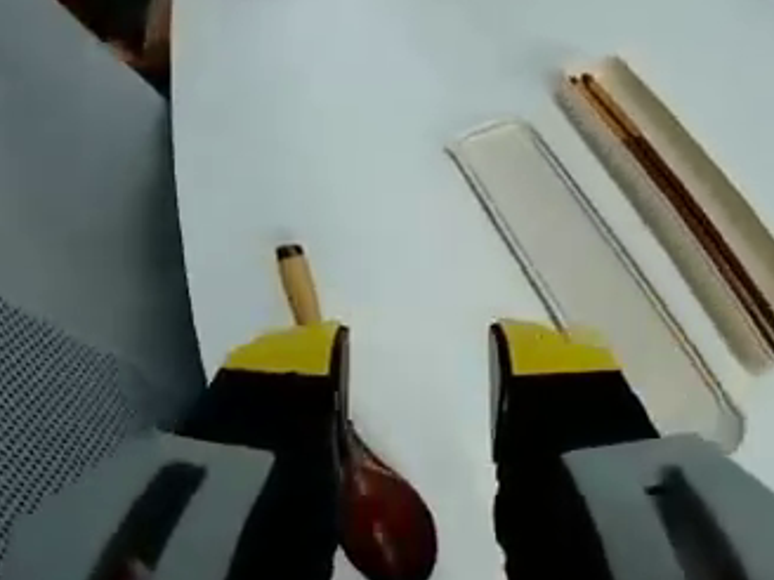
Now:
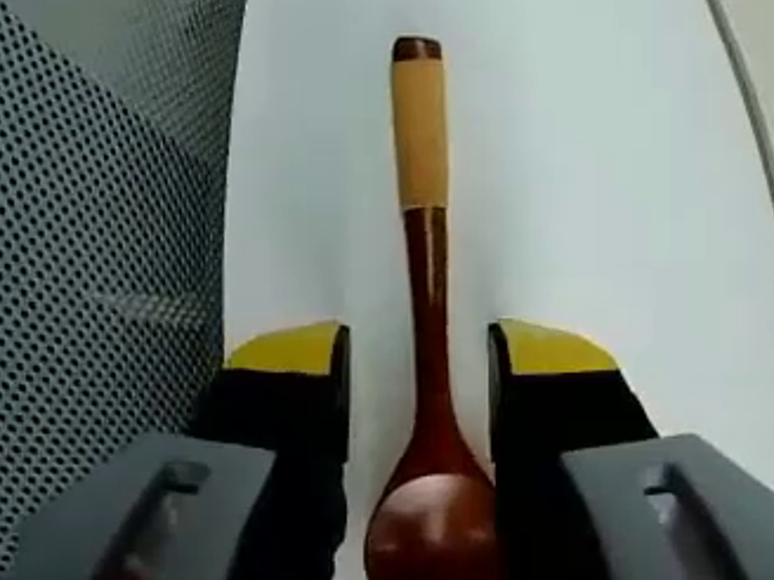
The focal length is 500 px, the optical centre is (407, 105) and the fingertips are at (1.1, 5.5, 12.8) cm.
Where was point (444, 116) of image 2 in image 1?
[310, 287]
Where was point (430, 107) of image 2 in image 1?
[300, 284]
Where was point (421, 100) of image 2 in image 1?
[294, 281]
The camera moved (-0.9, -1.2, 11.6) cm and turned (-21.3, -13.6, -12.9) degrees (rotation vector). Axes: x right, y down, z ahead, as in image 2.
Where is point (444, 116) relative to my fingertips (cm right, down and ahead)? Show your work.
Same point in image 1: (310, 287)
Lens distortion: too large to triangulate
Depth by eye: about 14.3 cm
Right of the camera = (x - centre x) * depth / focal length = (444 - 407) * 14.3 / 500 = 1.1 cm
Down from the camera = (y - centre y) * depth / focal length = (116 - 105) * 14.3 / 500 = 0.3 cm
Offset = (right, down, depth) - fingertips = (1.1, 0.3, 14.3) - (1.1, 5.5, 12.8) = (0.0, -5.2, 1.5) cm
Would closing now pinch that exact spot? no
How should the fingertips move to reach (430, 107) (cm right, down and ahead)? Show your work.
Same point in image 1: (300, 284)
Lens distortion: too large to triangulate
Depth by eye: about 14.1 cm
Right of the camera = (x - centre x) * depth / focal length = (430 - 407) * 14.1 / 500 = 0.6 cm
Down from the camera = (y - centre y) * depth / focal length = (107 - 105) * 14.1 / 500 = 0.1 cm
Offset = (right, down, depth) - fingertips = (0.6, 0.1, 14.1) - (1.1, 5.5, 12.8) = (-0.5, -5.4, 1.3) cm
Would closing now pinch that exact spot? no
